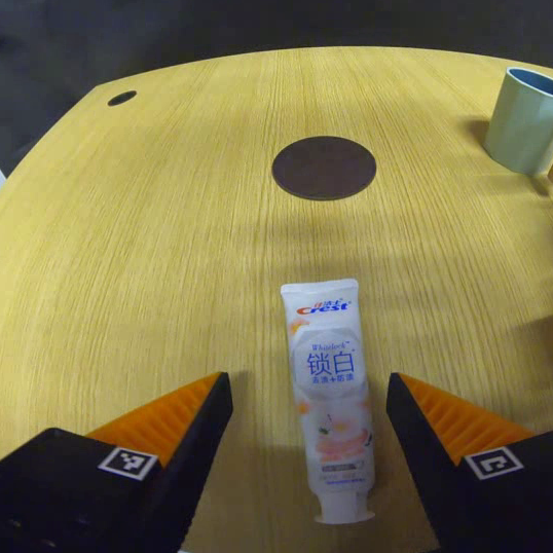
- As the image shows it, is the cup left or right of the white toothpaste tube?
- right
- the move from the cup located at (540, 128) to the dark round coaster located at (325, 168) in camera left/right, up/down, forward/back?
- 19.9cm to the left, 4.2cm down and 6.1cm forward
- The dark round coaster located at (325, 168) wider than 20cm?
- no
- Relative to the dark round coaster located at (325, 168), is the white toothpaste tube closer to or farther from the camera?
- closer
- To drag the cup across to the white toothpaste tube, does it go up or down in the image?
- down
